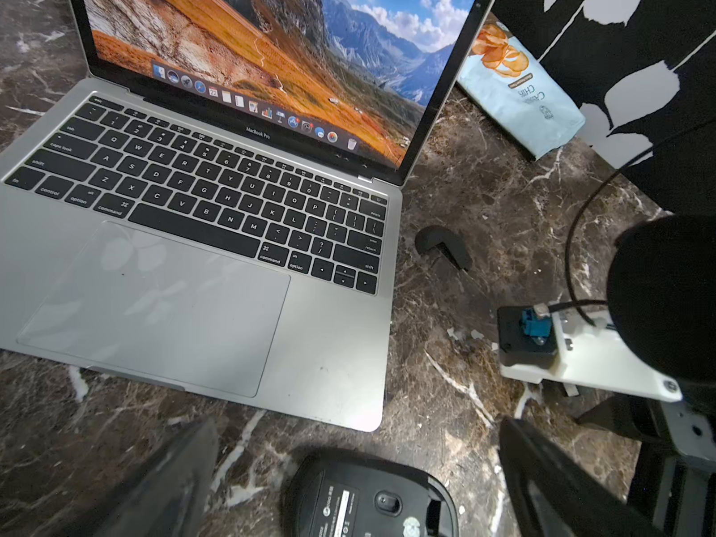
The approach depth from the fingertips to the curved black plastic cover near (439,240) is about 213 mm.
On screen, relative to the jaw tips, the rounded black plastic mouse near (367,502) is lower.
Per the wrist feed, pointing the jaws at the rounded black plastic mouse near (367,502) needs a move down.
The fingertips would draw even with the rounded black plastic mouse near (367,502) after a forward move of 28 mm.
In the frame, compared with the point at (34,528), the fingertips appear higher.
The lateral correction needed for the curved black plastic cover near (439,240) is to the right.
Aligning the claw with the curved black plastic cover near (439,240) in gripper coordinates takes 82 mm to the right and 31 mm down.
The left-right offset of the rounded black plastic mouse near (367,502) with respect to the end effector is 6 mm to the right.
